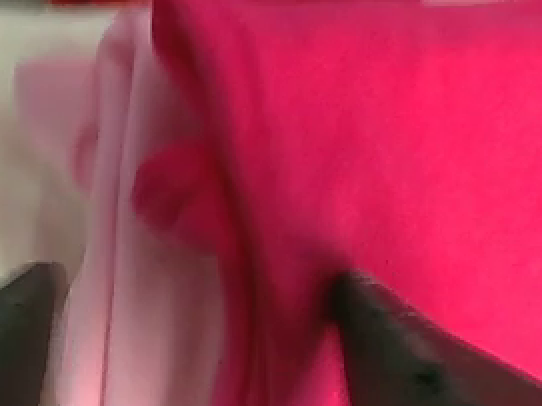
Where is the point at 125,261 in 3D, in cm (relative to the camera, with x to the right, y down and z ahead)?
(-3.2, 1.2, 16.6)

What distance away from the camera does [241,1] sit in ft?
0.529

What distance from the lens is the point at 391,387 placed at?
10.2cm

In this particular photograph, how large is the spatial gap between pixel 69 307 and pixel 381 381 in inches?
3.58

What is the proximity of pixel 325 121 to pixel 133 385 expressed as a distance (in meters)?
0.072

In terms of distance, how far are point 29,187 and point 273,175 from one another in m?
0.063

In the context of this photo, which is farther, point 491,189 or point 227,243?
point 491,189

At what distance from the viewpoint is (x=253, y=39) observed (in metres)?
0.155

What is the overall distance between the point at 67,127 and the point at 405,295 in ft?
0.273

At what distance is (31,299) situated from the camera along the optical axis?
11.9 cm

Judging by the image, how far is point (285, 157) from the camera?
154mm

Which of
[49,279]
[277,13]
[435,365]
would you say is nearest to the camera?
[435,365]

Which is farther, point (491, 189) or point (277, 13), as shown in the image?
point (491, 189)

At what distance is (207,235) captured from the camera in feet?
0.502

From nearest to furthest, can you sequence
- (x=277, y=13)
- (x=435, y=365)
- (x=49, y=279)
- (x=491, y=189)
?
(x=435, y=365) → (x=49, y=279) → (x=277, y=13) → (x=491, y=189)

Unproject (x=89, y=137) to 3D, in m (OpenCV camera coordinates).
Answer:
(-0.041, -0.015, 0.170)

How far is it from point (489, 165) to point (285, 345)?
2.70 inches

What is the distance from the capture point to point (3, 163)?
177 mm

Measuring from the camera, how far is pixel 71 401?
6.98 inches

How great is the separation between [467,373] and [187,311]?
0.089 metres

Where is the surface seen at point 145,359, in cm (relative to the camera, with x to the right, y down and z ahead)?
(-2.8, 3.5, 17.3)

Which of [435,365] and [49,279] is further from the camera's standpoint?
[49,279]

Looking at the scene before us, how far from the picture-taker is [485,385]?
0.091 meters
